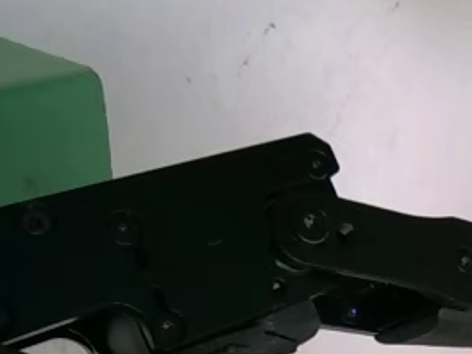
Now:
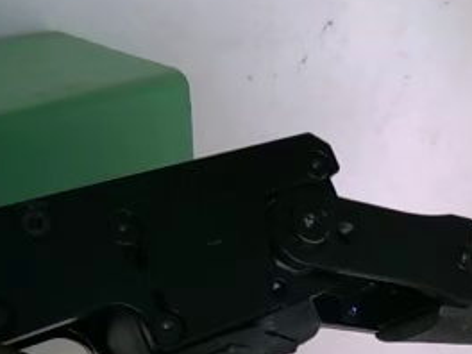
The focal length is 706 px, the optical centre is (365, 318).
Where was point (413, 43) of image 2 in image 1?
[364, 46]
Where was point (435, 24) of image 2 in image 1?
[386, 27]
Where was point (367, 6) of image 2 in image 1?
[312, 9]
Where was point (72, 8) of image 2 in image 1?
out of view
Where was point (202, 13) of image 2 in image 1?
[135, 14]
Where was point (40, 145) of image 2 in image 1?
out of view
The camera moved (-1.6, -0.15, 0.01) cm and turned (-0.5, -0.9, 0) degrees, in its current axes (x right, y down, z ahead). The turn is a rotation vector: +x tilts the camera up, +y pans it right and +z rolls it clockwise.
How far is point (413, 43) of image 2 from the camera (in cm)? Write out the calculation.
Same point in image 1: (364, 46)
Lens distortion: small
Without the rotation = (364, 46) rotated by (0.5, 0.9, 0) degrees = (375, 39)
Shift in x = 375 - 413 = -38 px
Pixels from centre = 375 - 365 = 10 px
Depth = (focal length · move right - pixels from centre · move ahead) / shift = (706 · (-1.6) - 10 · 0.01) / (-38) = (-1129.6 - 0.1) / (-38) = -1129.7 / (-38) = 29.7 cm
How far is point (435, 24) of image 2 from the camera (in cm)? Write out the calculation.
Same point in image 1: (386, 27)
Lens distortion: small
Without the rotation = (386, 27) rotated by (0.5, 0.9, 0) degrees = (397, 20)
Shift in x = 397 - 435 = -38 px
Pixels from centre = 397 - 365 = 32 px
Depth = (focal length · move right - pixels from centre · move ahead) / shift = (706 · (-1.6) - 32 · 0.01) / (-38) = (-1129.6 - 0.32) / (-38) = -1129.92 / (-38) = 29.7 cm
